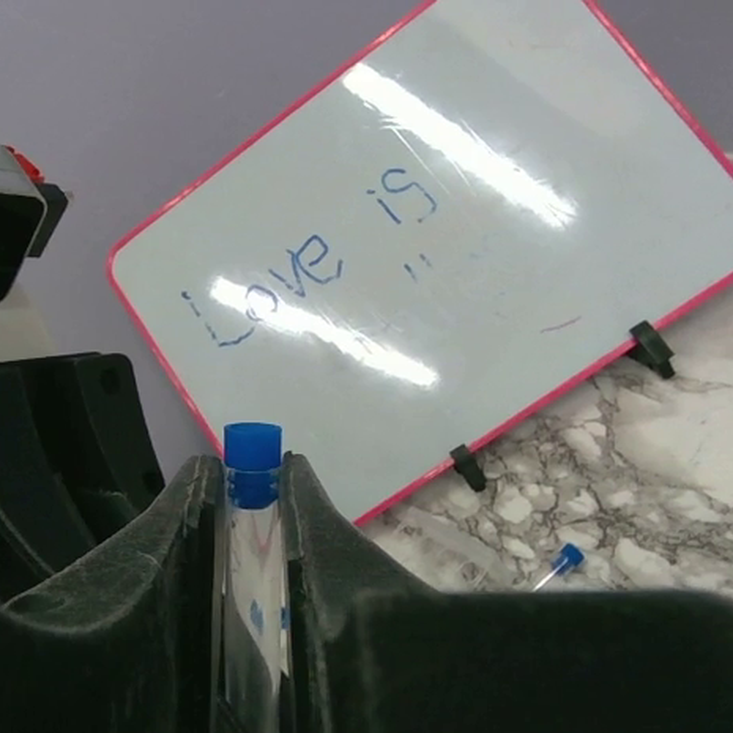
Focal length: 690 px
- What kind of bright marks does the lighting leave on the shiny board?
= Bright streaks of glare
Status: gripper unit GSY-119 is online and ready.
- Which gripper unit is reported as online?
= GSY-119
- how far sideways is the pink-rimmed whiteboard at (456, 237) from the tool tip
In m, please.
= right 0.139
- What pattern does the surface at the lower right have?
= White marble with dark veins
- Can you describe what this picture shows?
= A dark gripper holds a clear, blue-capped tube-like object in front of a tilted whiteboard with blue handwriting, with a marbled surface at the lower right.
